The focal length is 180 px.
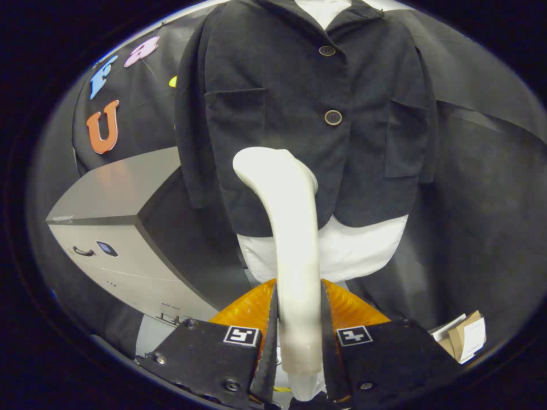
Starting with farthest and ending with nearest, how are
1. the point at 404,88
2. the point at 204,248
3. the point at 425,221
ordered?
the point at 425,221
the point at 204,248
the point at 404,88

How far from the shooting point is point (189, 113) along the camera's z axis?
0.219m

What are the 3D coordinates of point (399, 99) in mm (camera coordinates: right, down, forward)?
(183, -193, 184)

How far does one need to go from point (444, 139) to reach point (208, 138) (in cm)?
63.8

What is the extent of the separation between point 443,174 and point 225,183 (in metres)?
0.627

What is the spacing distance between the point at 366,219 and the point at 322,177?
0.388ft

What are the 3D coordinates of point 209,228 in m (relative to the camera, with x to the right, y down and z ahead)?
(-0.148, 0.059, 0.402)

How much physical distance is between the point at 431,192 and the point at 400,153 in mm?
433

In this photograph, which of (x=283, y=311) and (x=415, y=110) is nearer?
(x=283, y=311)

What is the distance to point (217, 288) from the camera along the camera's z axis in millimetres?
387

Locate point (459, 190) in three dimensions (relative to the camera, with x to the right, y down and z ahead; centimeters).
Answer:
(55.6, -5.7, 33.4)

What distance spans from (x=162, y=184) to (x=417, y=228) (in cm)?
84.3

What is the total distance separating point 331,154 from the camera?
0.231 metres

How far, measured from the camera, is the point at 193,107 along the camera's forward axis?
216 millimetres

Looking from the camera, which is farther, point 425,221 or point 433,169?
point 425,221

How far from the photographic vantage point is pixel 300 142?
0.225 m

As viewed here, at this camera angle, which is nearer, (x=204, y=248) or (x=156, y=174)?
(x=156, y=174)

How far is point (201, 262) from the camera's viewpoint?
34.5cm

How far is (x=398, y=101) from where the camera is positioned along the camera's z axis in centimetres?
18.5

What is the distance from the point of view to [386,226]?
296mm

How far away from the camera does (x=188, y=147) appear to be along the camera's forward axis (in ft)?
0.812

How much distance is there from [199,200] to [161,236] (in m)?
0.101

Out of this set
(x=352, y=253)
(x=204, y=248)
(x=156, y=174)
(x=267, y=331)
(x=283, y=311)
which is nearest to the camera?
(x=267, y=331)
